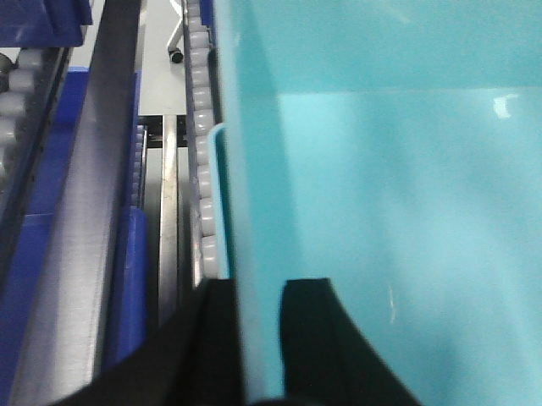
The distance between the lens and the spot at pixel (428, 274) is 20.5 centimetres.
Straight-line distance, the spot at pixel (457, 337) to the spot at pixel (428, 170): 8.2 centimetres.
Looking through the camera, the spot at pixel (389, 360) is about 20.4 centimetres away.
Going straight from the spot at pixel (504, 311) to the spot at pixel (354, 92) covers 13.5 centimetres.
By my estimate, the spot at pixel (408, 170) is 21.8 centimetres from the camera.
The spot at pixel (354, 92) is at a depth of 23.9 centimetres.
The camera sees the spot at pixel (428, 170) at a depth of 21.9 centimetres.
